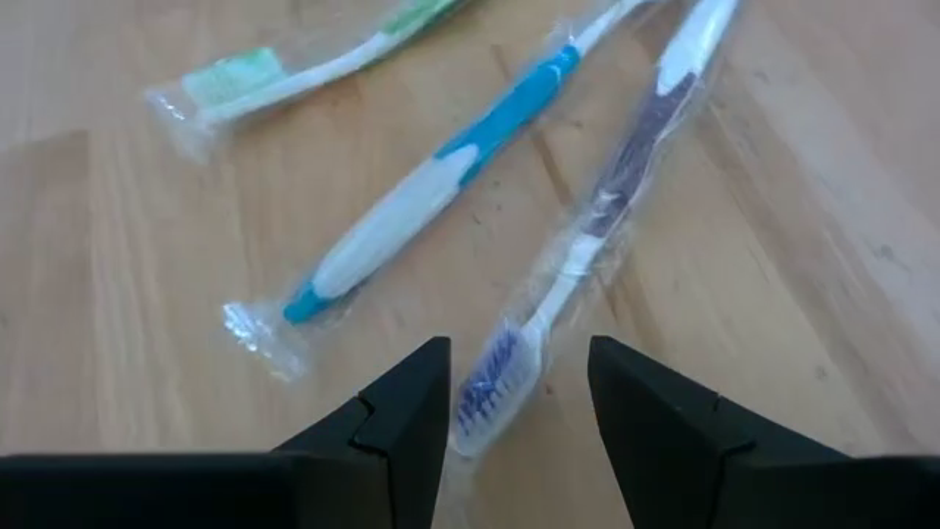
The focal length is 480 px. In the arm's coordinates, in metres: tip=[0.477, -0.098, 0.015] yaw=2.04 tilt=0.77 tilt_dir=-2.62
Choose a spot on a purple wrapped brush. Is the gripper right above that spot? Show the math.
Purple wrapped brush: pixel (588, 257)
Going straight down, the gripper lands at: (516, 362)
Error right in the picture ≈ 0.020 m
Error up in the picture ≈ 0.028 m
Picture right, in the arm's axes = (cos(yaw), sin(yaw)) = (cos(2.04), sin(2.04)) = (-0.452, 0.892)
Picture up, in the arm's axes = (-sin(yaw), cos(yaw)) = (-0.892, -0.452)
Move = error right × picture right + error up × picture up = 0.020 × (-0.452, 0.892) + 0.028 × (-0.892, -0.452) = (-0.034, 0.005) m
Goal = tip + move = (0.477, -0.098) + (-0.034, 0.005) = (0.443, -0.093) m
Distance to move = √((-0.034)² + 0.005²) = 0.034 m
Lined up (within 0.02 m)? 0.034 ≥ 0.02, so no
